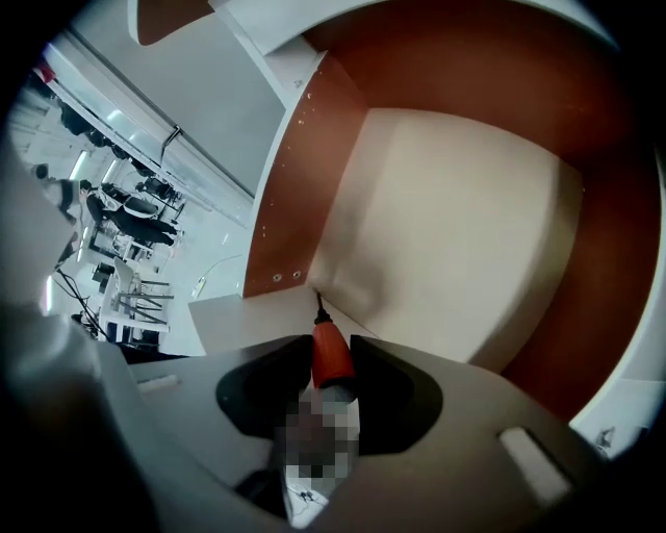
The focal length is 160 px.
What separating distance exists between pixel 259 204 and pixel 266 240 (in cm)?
4.0

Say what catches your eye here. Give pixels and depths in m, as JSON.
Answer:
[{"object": "open drawer", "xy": [447, 220], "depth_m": 0.142}, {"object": "brown side wall", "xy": [303, 199], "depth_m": 0.171}, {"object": "screwdriver", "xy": [331, 357], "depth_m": 0.089}]

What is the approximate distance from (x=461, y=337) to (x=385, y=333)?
3.53 inches

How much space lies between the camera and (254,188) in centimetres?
46.4

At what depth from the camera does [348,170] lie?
0.196 m

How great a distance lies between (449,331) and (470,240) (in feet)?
0.330

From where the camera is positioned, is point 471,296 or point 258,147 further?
point 258,147

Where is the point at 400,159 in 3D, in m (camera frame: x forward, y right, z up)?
(0.165, 0.083, 0.123)

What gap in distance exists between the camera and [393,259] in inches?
6.91

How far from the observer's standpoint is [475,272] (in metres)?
0.127

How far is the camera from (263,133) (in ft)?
1.327

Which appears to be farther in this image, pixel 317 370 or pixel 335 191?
pixel 335 191

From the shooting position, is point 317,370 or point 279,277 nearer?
point 317,370

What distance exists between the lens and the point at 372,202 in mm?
186

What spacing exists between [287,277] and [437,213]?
19.6cm

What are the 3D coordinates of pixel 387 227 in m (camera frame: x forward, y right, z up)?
(0.179, 0.065, 0.039)

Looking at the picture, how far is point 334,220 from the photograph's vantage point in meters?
0.211

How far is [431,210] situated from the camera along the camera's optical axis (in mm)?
151
